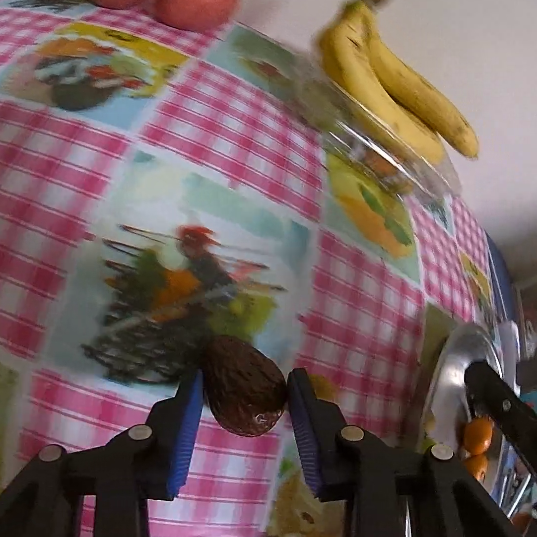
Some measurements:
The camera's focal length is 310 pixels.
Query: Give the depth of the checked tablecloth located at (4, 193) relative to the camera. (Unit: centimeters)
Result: Maybe 11.0 cm.
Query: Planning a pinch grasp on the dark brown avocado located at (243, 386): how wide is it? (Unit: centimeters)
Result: About 4.3 cm.
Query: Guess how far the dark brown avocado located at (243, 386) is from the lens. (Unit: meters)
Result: It's 0.115 m away.
